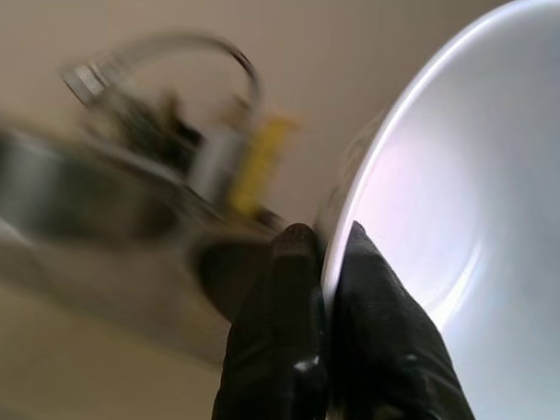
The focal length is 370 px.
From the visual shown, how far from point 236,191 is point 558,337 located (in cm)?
58.9

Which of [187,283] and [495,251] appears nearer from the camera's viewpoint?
[495,251]

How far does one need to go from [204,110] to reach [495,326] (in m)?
0.652

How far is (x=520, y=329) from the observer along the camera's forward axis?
14.4cm

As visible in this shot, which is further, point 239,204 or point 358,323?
point 239,204

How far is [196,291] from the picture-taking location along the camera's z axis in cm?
34.8

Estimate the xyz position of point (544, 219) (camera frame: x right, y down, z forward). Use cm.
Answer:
(10.1, 0.4, 14.1)

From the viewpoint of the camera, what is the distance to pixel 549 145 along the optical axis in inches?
5.04

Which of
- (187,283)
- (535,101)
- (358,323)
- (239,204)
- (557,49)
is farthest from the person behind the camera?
(239,204)

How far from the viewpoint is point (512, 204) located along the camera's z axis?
0.460 ft

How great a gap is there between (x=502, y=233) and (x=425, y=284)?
0.124 feet

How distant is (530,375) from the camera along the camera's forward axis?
0.451 ft

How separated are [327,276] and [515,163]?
104 mm

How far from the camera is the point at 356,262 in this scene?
2.69 inches

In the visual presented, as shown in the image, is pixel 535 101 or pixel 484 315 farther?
pixel 484 315

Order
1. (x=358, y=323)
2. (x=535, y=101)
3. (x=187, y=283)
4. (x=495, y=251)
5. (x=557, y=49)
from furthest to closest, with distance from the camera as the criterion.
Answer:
(x=187, y=283), (x=495, y=251), (x=535, y=101), (x=557, y=49), (x=358, y=323)

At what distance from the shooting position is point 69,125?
71.6cm

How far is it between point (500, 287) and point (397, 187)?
65 mm

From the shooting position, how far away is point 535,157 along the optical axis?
0.429 ft

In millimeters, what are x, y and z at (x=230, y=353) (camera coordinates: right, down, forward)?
(-8, 24, 63)

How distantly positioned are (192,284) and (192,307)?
2.04 inches

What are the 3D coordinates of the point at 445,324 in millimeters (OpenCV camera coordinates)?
(63, 43, 141)

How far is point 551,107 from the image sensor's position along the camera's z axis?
0.390ft
